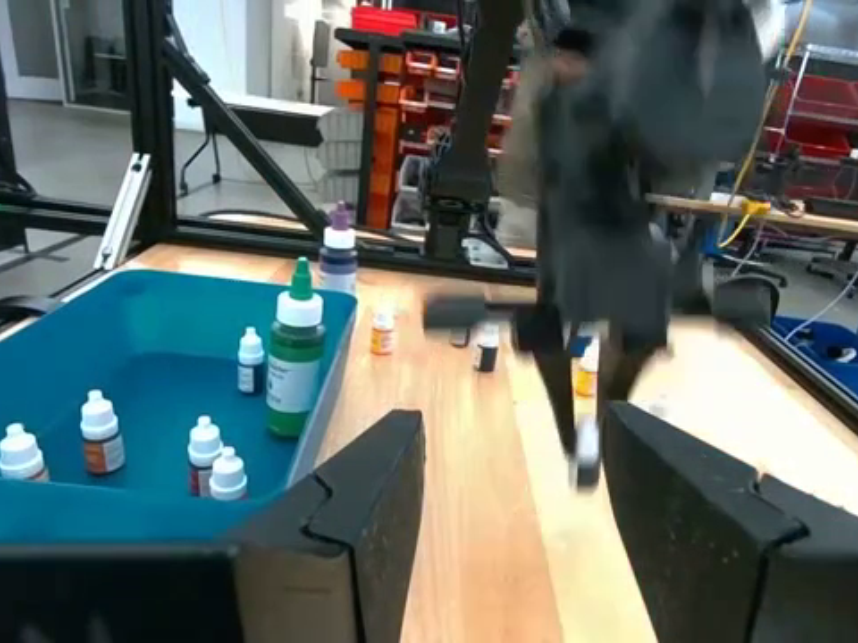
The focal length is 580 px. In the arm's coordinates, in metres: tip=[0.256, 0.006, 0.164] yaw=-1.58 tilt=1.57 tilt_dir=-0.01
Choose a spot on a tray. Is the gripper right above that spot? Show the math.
Tray: at (152, 349)
Spot straight below the gripper: below the picture
Offset right in the picture ≈ -0.237 m
Offset up in the picture ≈ 0.325 m
Picture right, in the arm's axes = (cos(yaw), sin(yaw)) = (cos(-1.58), sin(-1.58)) = (-0.009, -1.000)
Picture up, in the arm's axes = (-sin(yaw), cos(yaw)) = (1.000, -0.009)
Move = offset right × picture right + offset up × picture up = -0.237 × (-0.009, -1.000) + 0.325 × (1.000, -0.009) = (0.327, 0.234) m
New position = tip + move = (0.256, 0.006) + (0.327, 0.234) = (0.583, 0.240) m
Distance to move = √(0.327² + 0.234²) = 0.402 m
Lined up (within 0.02 m)? 0.402 ≥ 0.02, so no
